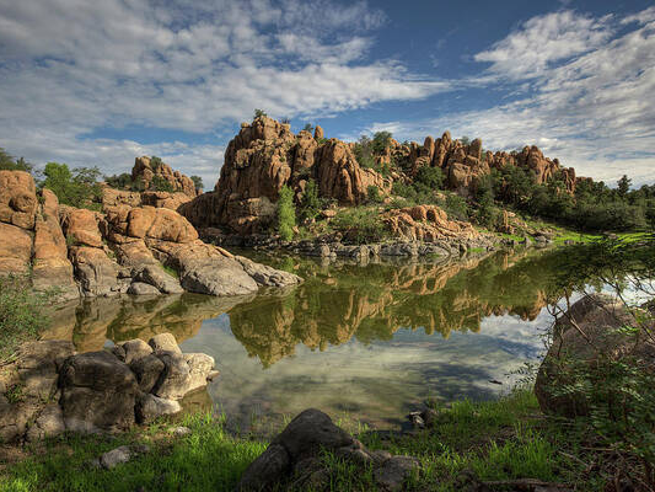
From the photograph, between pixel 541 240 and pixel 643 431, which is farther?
pixel 541 240

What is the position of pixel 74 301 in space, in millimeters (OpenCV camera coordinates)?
(-16133, 3562, 19833)

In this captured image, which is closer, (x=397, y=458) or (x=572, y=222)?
(x=397, y=458)

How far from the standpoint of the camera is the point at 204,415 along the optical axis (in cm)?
845

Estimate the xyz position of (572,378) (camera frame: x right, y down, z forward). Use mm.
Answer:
(4355, 2351, 5587)

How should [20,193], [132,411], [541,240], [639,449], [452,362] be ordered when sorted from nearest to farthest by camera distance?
[639,449] < [132,411] < [452,362] < [20,193] < [541,240]

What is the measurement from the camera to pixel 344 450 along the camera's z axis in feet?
16.8

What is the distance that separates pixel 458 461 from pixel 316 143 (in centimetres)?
7815

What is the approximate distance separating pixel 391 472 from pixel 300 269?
30.8 metres

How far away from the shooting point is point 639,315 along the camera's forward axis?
4.87m

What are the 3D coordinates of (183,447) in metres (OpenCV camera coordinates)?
(-3.02, 4.23, 6.56)

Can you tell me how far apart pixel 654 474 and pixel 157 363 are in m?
10.6

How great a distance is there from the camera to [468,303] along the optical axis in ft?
66.3

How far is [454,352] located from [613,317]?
23.3 ft

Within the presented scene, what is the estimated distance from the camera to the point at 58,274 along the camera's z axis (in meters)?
20.3

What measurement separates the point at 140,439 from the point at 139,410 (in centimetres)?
137

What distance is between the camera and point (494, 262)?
39.6m

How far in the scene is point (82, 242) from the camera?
2362 cm

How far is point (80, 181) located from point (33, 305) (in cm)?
6390

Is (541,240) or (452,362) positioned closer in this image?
(452,362)

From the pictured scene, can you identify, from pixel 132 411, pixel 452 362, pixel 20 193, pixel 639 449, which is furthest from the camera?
pixel 20 193

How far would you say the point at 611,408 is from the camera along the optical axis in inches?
154

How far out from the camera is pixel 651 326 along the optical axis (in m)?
5.54
